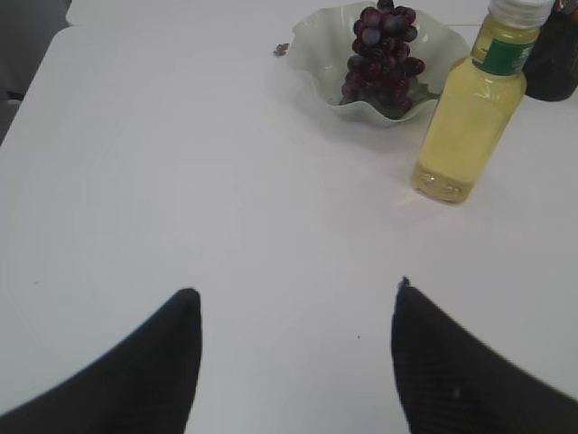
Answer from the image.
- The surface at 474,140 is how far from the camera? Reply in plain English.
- The surface at 474,140 is at a depth of 15.1 inches.
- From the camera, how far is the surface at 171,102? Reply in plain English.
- Seen from the camera, the surface at 171,102 lies at a depth of 21.0 inches.
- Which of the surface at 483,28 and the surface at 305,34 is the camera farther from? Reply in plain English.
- Seen from the camera, of the surface at 483,28 and the surface at 305,34 the further one is the surface at 305,34.
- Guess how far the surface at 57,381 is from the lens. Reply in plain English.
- The scene depth at the surface at 57,381 is 13.1 inches.
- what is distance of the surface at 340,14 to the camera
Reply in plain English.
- In this image, the depth of the surface at 340,14 is roughly 20.9 inches.
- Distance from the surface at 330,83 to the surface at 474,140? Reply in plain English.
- distance from the surface at 474,140 to the surface at 330,83 is roughly 8.4 inches
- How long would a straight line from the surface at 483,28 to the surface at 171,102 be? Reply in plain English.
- The vector from the surface at 483,28 to the surface at 171,102 has a length of 13.8 inches.
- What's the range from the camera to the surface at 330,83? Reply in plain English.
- The surface at 330,83 appears at a camera distance of 21.4 inches.
